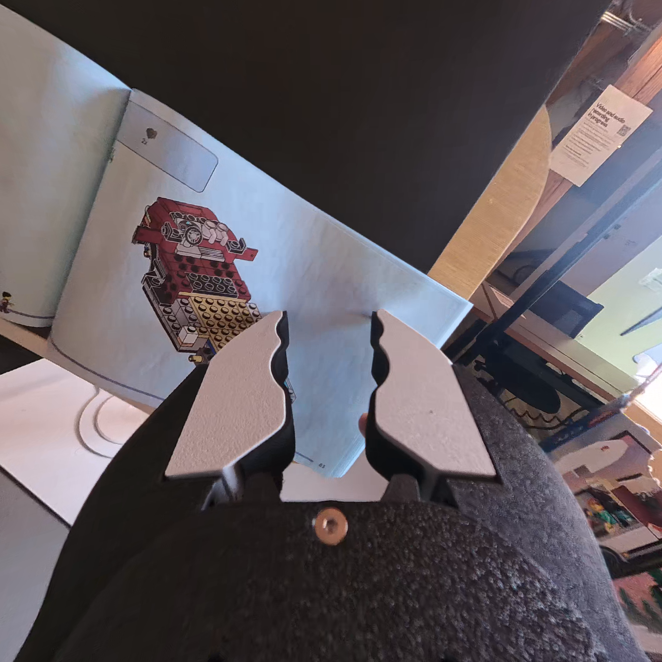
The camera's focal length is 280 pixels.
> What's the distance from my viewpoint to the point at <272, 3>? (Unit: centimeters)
It's about 11.6 centimeters away.
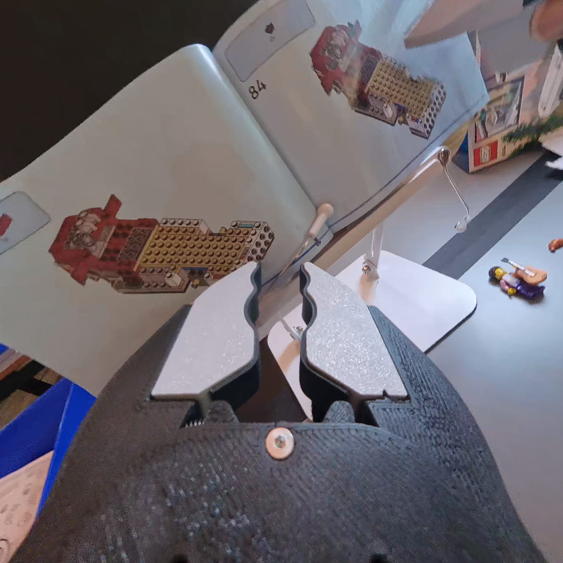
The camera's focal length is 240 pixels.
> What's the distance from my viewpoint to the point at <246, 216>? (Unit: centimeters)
It's about 13.2 centimeters away.
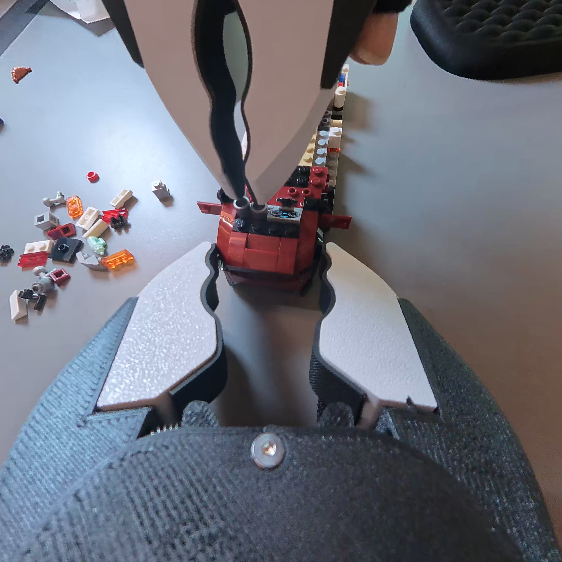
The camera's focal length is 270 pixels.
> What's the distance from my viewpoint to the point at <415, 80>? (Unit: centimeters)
It's about 21.3 centimeters away.
